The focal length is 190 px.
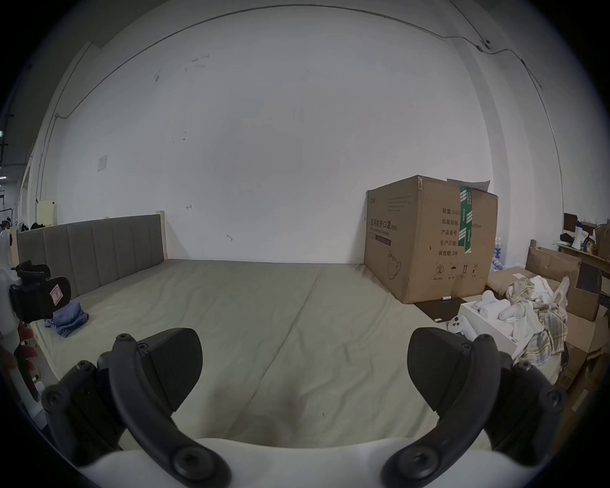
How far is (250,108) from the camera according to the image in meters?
1.07

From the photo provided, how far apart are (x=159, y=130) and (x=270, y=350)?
1.81m

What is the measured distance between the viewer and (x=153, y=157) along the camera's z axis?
1.09 metres

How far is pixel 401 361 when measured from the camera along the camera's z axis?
0.35m

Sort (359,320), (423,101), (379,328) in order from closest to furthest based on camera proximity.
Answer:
1. (379,328)
2. (359,320)
3. (423,101)

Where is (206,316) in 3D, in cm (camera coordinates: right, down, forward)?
(-32.4, 24.1, 52.8)

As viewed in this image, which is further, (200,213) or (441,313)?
(200,213)

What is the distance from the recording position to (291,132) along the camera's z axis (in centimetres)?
110.4

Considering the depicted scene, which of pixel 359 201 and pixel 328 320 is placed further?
pixel 359 201

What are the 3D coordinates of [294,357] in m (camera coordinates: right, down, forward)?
(-0.026, 0.272, 0.389)

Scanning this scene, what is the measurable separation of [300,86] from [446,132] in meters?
1.24

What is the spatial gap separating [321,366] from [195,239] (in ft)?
4.11

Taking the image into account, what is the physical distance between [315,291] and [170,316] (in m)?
0.58

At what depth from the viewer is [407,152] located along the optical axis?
43.85 inches

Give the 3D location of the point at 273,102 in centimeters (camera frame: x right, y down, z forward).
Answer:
(-22.3, -101.3, 106.1)

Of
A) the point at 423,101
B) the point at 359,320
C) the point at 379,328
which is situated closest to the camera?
the point at 379,328

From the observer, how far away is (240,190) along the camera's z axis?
117.1cm

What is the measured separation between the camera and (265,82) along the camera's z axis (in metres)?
1.03

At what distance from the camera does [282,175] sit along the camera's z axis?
3.799ft

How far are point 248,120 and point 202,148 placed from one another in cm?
39.2

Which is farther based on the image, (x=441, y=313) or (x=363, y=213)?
(x=363, y=213)

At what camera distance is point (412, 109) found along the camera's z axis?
1.04m

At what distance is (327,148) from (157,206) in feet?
4.54
